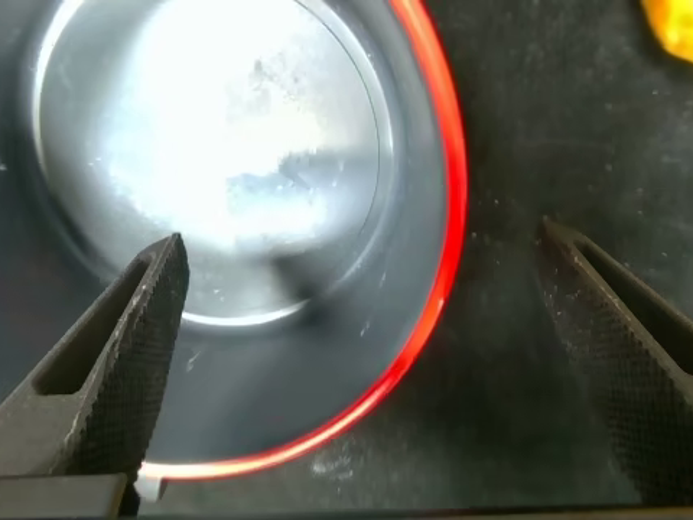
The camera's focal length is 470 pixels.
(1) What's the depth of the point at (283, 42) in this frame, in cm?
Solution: 14.4 cm
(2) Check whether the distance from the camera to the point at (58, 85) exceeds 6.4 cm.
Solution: yes
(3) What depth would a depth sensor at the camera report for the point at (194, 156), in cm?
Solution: 15.8 cm
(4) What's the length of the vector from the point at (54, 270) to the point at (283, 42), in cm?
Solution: 11.2 cm
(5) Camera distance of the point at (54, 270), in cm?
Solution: 15.9 cm
